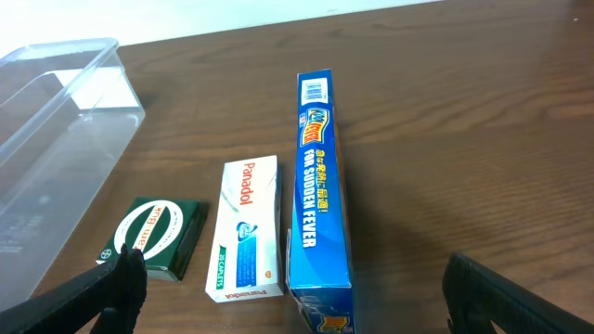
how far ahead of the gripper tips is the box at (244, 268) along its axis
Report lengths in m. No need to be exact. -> 0.09 meters.
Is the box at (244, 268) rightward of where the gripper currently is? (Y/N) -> N.
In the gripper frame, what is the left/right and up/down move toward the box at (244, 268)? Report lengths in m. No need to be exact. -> 0.03 meters left, 0.08 meters down.
